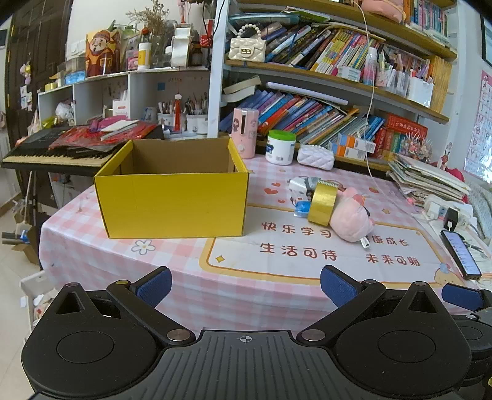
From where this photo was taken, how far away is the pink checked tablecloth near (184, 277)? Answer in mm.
about 327 mm
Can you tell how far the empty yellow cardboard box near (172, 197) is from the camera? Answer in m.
about 0.342 m
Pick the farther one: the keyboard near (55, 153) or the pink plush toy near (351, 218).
the keyboard
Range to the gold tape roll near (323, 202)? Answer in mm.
about 428 mm
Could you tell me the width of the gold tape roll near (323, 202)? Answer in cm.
about 4.6 cm
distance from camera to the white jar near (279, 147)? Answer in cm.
about 72.3 cm
